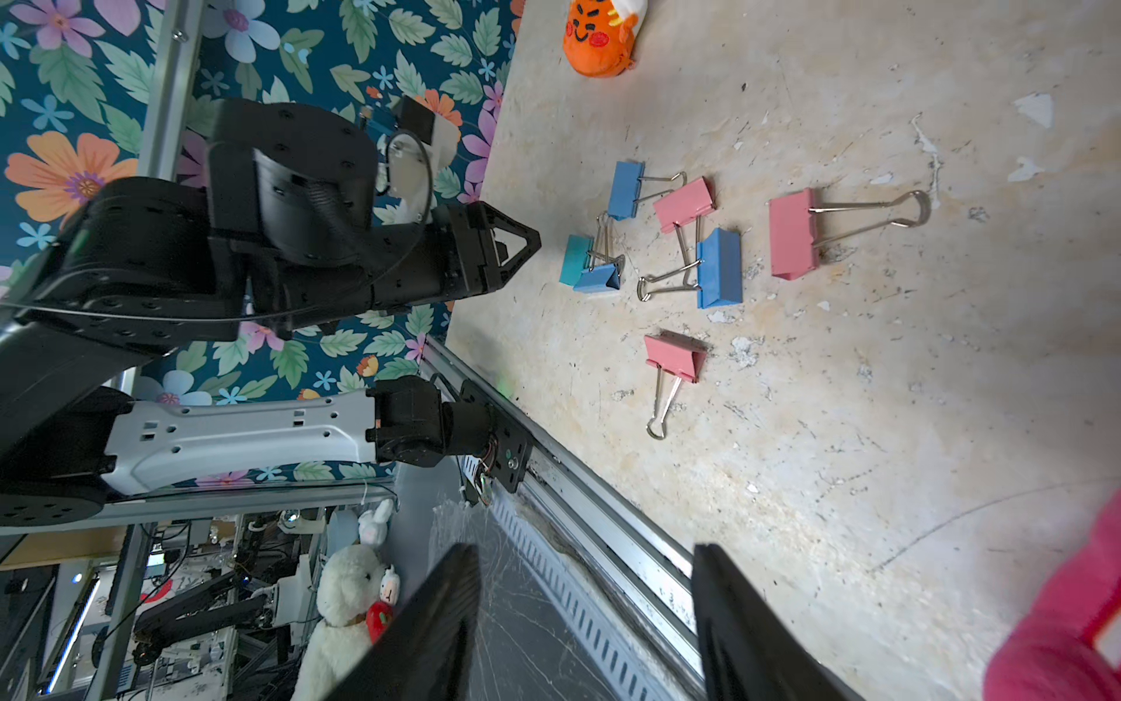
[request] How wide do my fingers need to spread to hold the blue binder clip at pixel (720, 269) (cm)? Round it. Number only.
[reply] 3
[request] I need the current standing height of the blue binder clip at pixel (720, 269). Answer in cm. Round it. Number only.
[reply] 2
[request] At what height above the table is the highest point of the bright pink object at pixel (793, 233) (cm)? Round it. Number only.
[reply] 2
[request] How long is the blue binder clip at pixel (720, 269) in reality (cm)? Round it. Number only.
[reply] 5
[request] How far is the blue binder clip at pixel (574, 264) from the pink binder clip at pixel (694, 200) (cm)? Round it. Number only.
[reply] 15
